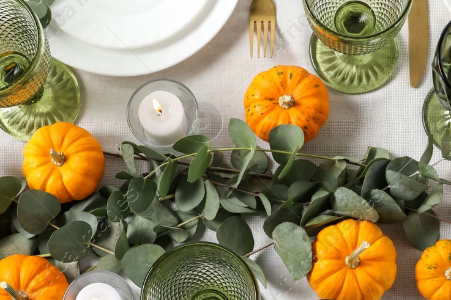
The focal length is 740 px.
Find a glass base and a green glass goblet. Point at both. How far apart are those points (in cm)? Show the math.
Glass base: at (354, 66), depth: about 71.9 cm
Green glass goblet: at (357, 8), depth: about 70.8 cm
Difference in the image plane: about 5.2 cm
Depth difference = 71.9 - 70.8 = 1.1 cm
Distance = sqrt(difference in the image plane^2 + depth difference^2) = sqrt(5.2^2 + 1.1^2) = 5.3 cm
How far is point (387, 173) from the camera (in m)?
0.661
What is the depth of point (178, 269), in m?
0.650
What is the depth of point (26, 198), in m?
0.652
